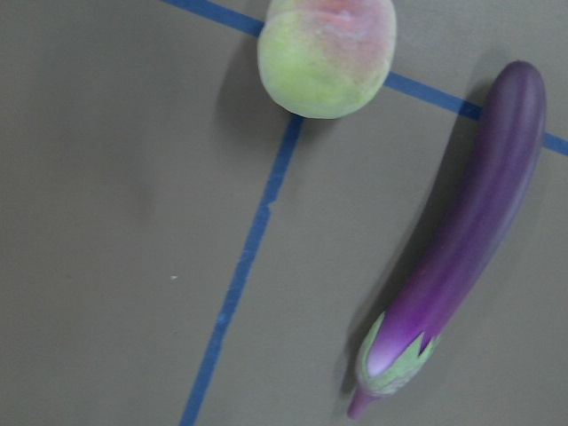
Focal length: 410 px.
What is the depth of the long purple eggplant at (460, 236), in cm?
26.3
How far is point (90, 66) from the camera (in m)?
0.256
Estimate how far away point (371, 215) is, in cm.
28.3
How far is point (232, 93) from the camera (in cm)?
26.4
